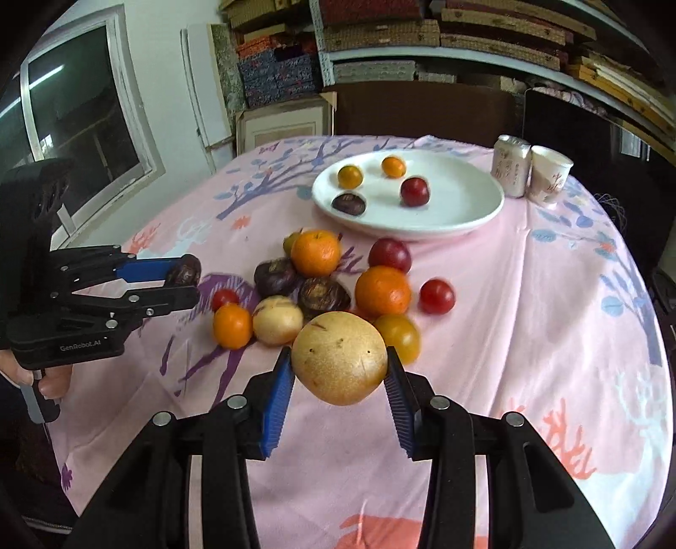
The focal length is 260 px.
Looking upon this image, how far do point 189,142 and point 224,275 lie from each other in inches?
52.72

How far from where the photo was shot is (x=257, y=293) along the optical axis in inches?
9.81

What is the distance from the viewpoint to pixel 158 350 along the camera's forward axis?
0.21 meters

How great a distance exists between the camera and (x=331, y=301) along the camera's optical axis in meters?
0.21

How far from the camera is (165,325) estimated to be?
23.5 centimetres

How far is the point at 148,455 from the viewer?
0.05 metres

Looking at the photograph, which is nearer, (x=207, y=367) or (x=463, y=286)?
(x=207, y=367)

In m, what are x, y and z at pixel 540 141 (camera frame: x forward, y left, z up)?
(0.666, -0.783, 0.573)

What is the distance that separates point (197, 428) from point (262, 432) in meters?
0.02

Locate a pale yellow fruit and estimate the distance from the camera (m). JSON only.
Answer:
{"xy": [339, 358], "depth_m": 0.097}

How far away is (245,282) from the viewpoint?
0.866ft

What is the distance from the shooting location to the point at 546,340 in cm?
16.3

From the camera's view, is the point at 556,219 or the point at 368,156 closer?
the point at 556,219

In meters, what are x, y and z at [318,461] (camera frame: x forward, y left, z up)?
(0.137, 0.013, -0.109)

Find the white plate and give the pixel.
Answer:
(473, 220)

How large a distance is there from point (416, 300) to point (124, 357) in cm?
31.2

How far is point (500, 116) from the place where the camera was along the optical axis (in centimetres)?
74.7

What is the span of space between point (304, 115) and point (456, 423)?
137.4cm
